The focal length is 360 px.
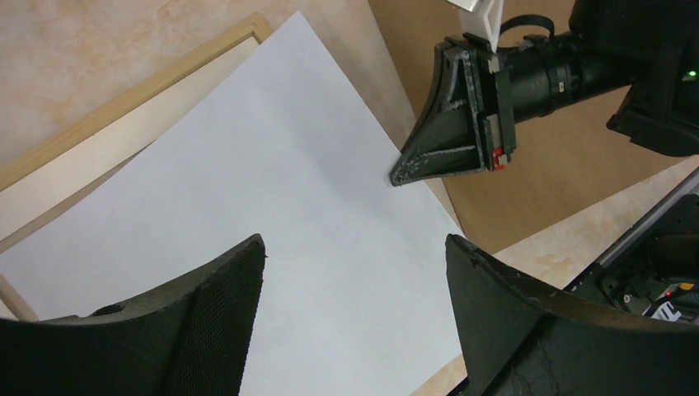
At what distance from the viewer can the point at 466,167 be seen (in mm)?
305

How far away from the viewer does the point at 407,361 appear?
15.54 inches

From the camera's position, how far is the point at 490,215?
17.02 inches

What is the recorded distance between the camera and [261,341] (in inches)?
14.66

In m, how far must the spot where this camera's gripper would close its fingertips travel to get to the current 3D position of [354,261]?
0.247

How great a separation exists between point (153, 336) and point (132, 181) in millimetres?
351

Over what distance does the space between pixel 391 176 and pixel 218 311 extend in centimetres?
23.9

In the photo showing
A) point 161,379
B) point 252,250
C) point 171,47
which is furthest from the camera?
point 171,47

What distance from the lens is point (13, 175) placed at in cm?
33.7

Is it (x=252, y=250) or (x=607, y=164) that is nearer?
(x=252, y=250)

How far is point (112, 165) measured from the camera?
1.172ft

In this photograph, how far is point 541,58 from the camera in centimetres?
26.3

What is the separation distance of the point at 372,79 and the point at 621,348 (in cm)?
40.0

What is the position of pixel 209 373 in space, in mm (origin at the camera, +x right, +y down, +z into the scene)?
(-38, 46, 92)

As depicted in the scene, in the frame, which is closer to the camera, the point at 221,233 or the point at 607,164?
the point at 221,233

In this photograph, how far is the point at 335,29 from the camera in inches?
16.25

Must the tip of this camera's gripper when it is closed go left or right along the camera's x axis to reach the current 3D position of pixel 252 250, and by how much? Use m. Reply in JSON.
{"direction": "left", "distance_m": 0.037}

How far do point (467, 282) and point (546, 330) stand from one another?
0.159 ft

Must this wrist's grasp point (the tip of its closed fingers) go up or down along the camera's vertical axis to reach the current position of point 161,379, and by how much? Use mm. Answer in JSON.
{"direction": "down", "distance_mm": 17}

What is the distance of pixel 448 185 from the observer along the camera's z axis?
1.394 ft

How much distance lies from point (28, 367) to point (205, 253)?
0.344 m

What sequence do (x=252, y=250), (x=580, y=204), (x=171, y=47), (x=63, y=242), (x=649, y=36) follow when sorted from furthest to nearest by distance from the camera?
(x=580, y=204), (x=171, y=47), (x=63, y=242), (x=649, y=36), (x=252, y=250)

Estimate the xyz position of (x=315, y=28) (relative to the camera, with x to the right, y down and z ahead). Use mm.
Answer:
(-46, -195, 409)

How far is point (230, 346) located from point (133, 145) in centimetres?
33.3

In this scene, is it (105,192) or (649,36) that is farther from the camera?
(105,192)

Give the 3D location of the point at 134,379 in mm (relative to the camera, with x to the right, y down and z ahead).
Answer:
(-39, 32, 62)

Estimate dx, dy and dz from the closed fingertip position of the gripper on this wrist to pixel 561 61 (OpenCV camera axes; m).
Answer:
(0.152, -0.120, 0.111)
